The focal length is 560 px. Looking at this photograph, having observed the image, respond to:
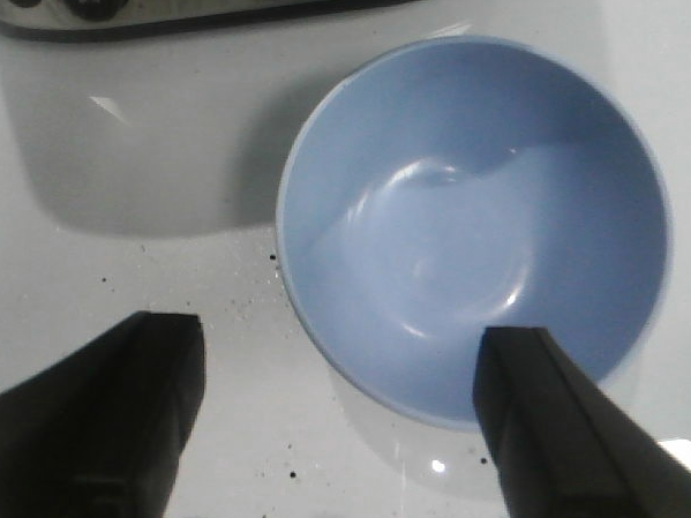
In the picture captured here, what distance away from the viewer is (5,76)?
0.27m

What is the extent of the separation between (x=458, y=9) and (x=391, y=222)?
0.11 meters

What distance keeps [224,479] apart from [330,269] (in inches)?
3.85

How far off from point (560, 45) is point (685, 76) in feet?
0.19

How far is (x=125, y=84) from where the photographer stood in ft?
0.88

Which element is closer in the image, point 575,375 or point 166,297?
point 575,375

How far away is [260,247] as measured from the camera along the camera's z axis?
25.6cm

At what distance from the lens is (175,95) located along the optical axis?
268mm

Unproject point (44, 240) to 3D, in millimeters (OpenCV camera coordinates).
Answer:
(-137, -9, 259)

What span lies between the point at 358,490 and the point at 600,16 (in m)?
0.24

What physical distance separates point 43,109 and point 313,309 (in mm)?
175

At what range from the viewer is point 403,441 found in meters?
0.24

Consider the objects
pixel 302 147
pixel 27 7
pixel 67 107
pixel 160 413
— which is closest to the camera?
pixel 160 413

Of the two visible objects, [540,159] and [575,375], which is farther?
[540,159]

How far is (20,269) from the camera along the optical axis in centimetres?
25.8

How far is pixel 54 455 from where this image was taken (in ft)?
0.24

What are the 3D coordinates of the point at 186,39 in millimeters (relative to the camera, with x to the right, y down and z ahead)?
(-77, -107, 272)

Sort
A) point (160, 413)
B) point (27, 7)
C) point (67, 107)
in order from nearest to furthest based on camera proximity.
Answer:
point (160, 413) < point (27, 7) < point (67, 107)

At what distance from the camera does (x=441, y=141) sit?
24.6cm

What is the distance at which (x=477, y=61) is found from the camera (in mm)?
213

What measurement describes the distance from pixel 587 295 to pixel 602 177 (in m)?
0.05

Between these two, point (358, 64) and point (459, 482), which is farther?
point (358, 64)

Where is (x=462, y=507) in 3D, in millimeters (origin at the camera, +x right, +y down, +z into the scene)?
(48, 101, 239)
